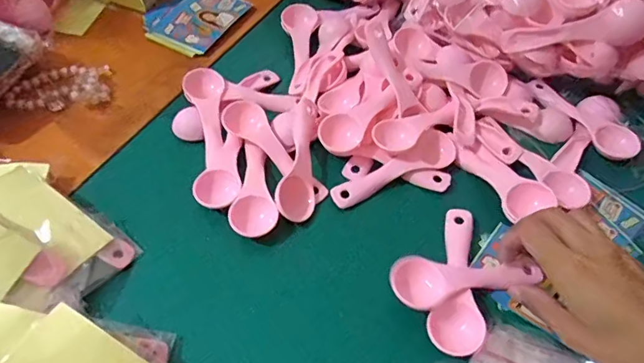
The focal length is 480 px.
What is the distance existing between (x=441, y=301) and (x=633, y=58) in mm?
273

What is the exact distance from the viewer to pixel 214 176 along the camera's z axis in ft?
1.260

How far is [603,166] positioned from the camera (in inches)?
15.90

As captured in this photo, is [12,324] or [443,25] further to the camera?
[443,25]

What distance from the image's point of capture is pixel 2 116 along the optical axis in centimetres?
42.4

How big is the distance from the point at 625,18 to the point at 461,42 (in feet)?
0.432

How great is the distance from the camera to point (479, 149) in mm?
406

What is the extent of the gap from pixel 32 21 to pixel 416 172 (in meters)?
0.399

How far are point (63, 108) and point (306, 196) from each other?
9.39 inches

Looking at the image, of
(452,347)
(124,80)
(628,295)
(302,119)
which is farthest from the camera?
(124,80)

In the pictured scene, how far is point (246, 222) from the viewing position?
0.363m

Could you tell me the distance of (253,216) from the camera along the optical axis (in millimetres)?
366

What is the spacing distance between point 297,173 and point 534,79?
252mm

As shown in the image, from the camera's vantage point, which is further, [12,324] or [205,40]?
[205,40]

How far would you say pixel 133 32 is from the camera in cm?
49.8

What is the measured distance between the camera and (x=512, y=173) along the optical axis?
1.262 ft

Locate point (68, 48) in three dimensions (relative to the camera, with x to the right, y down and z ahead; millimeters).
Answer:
(-249, -131, 477)

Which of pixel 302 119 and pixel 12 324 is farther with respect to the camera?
pixel 302 119

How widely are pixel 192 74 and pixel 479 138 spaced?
0.259 meters

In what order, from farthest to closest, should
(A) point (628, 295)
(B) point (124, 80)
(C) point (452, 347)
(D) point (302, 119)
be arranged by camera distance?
(B) point (124, 80) > (D) point (302, 119) > (C) point (452, 347) > (A) point (628, 295)

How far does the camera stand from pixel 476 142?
407 millimetres

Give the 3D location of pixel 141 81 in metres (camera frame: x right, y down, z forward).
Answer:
(-0.169, -0.093, 0.452)

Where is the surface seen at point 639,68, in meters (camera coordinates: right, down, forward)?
(0.265, -0.094, 0.403)
